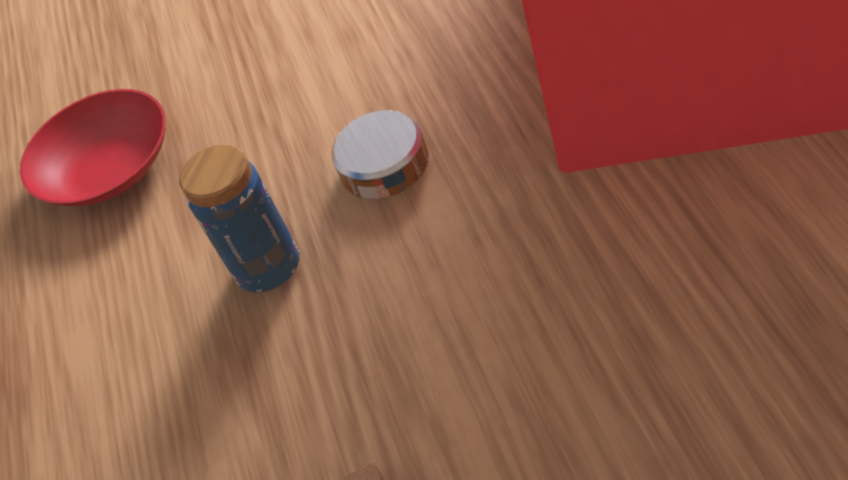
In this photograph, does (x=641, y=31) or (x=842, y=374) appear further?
(x=641, y=31)

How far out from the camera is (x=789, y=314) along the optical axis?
81.5 centimetres

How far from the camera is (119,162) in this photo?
1106mm

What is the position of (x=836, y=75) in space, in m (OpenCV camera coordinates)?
(0.325, -0.130, 0.866)

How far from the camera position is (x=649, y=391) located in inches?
31.60

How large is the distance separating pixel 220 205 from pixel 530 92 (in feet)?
1.073

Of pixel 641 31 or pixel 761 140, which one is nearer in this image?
pixel 641 31

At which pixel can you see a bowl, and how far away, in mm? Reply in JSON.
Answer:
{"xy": [94, 148], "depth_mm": 1129}

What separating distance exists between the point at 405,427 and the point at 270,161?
34.0cm

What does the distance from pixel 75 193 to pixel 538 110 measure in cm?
46.5

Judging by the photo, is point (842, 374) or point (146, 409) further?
point (146, 409)

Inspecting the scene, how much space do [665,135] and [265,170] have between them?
0.379 meters

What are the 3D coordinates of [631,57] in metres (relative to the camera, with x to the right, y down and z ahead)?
(0.162, -0.142, 0.854)

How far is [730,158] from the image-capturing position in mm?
922

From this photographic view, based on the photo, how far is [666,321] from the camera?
837mm

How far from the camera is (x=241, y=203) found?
87.0cm

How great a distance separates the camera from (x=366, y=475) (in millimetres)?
792

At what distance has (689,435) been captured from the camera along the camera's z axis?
0.773m
